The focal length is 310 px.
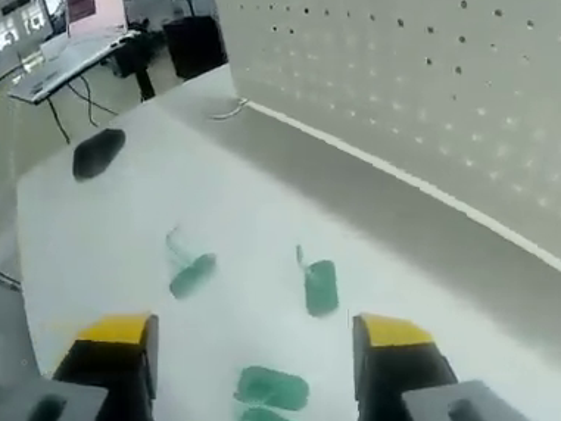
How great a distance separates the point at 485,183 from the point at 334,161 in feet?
0.53

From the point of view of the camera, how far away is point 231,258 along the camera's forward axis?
25.9 cm

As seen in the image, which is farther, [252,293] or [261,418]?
[252,293]

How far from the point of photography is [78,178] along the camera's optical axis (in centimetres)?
36.8

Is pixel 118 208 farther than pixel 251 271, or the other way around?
pixel 118 208

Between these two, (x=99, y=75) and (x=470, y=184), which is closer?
(x=470, y=184)

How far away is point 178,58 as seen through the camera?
2.38 m

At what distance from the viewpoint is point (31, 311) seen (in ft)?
0.74

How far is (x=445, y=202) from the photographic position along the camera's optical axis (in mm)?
268

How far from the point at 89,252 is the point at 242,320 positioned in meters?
0.18

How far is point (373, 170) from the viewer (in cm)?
31.3

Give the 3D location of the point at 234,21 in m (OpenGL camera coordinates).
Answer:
(-0.054, 0.240, -0.341)

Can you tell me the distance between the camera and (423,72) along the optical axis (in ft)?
0.69

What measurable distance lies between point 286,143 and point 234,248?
6.10 inches

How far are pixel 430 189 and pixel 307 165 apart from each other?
132 mm

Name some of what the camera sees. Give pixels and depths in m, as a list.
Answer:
- white perforated mounting plate (467, 31): 0.161 m
- black computer mouse (100, 152): 0.378 m

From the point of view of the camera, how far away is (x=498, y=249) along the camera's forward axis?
0.23m

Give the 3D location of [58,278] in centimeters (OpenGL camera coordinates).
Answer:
(-22.1, -7.8, -25.3)
